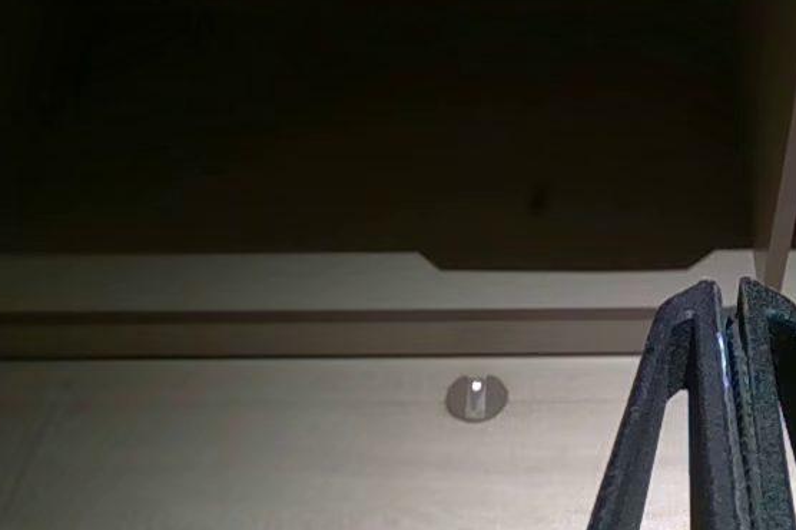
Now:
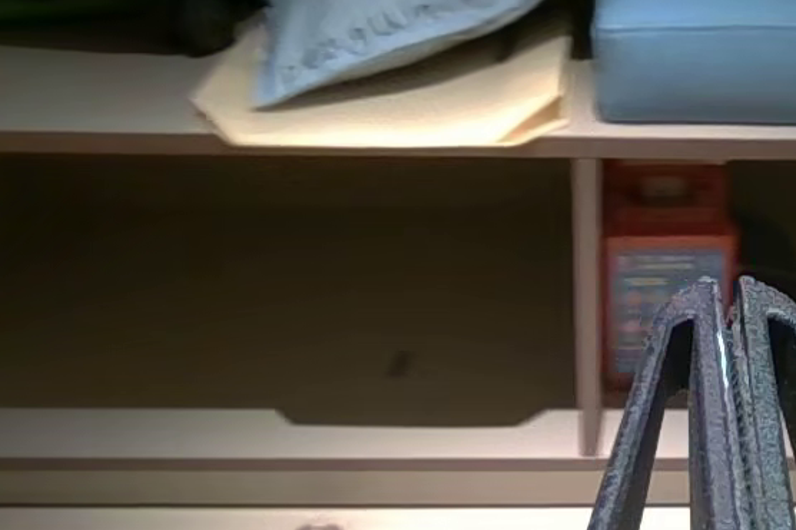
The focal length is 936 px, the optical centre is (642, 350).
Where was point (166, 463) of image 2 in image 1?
[315, 315]
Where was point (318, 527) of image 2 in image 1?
[477, 379]
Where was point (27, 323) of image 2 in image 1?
[128, 154]
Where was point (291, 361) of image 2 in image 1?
[426, 197]
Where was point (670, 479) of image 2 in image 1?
out of view
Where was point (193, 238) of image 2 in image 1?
[287, 50]
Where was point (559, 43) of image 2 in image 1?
out of view
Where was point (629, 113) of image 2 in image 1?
out of view
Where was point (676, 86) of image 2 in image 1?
out of view
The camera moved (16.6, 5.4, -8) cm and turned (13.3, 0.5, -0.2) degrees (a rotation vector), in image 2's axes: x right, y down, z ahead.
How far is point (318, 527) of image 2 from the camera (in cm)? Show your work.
Match in image 1: (477, 379)
Lens distortion: small
Corrected for the turn = (477, 379) rotated by (-13.3, -0.5, 0.2) degrees = (462, 602)
Shift in x = 462 − 318 = 144 px
Pixels from centre = 462 − 642 = -180 px
Depth = (focal length × move right − pixels from centre × move ahead) / shift = (936 × 16.6 − (-180) × (-8)) / 144 = (15537.6 − 1440) / 144 = 14097.6 / 144 = 97.9 cm
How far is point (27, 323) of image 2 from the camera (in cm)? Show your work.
Match in image 1: (128, 154)
Lens distortion: small
Corrected for the turn = (128, 154) rotated by (-13.3, -0.5, 0.2) degrees = (129, 372)
Shift in x = 129 − 27 = 102 px
Pixels from centre = 129 − 642 = -513 px
Depth = (focal length × move right − pixels from centre × move ahead) / shift = (936 × 16.6 − (-513) × (-8)) / 102 = (15537.6 − 4104) / 102 = 11433.6 / 102 = 112.1 cm
